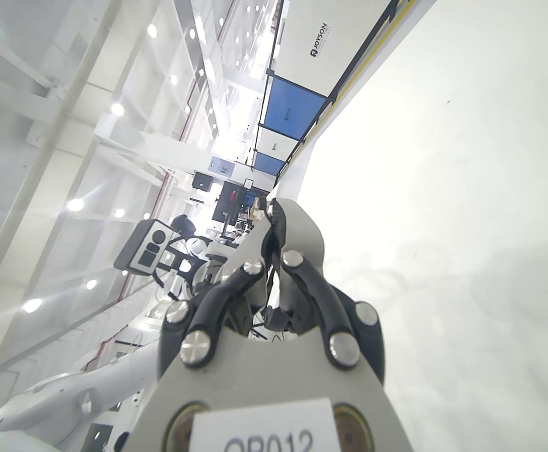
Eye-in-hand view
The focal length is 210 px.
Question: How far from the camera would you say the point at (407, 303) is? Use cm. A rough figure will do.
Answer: 19

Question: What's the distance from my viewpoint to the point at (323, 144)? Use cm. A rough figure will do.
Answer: 66

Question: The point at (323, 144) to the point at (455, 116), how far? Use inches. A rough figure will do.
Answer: 19

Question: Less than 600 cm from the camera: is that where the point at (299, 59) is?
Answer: Yes

